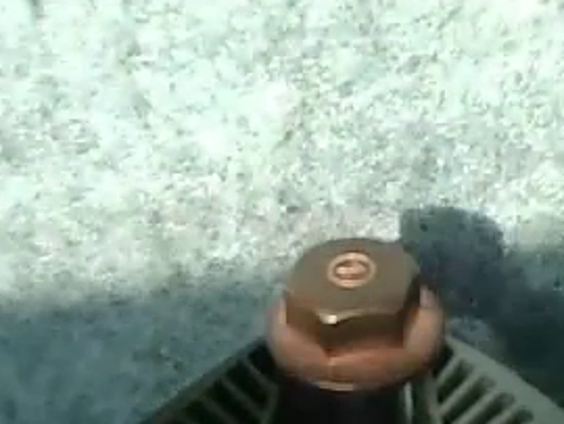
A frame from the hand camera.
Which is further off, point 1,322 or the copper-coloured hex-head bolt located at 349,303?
Point 1,322.
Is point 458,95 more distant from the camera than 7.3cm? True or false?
True.
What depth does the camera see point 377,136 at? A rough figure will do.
Approx. 13cm.
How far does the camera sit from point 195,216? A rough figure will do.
Approx. 14cm.
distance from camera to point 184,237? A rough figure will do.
Approx. 14cm.
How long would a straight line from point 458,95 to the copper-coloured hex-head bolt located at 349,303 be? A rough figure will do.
Approx. 3cm.
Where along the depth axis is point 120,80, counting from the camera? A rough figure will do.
Approx. 13cm.
